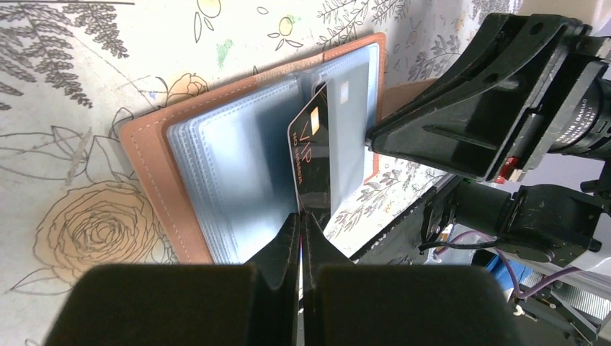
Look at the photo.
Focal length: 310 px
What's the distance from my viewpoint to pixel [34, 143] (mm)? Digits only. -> 88
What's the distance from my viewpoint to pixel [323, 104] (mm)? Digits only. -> 155
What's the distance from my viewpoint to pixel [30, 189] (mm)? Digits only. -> 91
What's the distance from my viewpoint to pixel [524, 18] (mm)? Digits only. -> 193
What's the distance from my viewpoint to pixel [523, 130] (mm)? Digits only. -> 186
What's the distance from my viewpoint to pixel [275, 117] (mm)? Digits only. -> 143
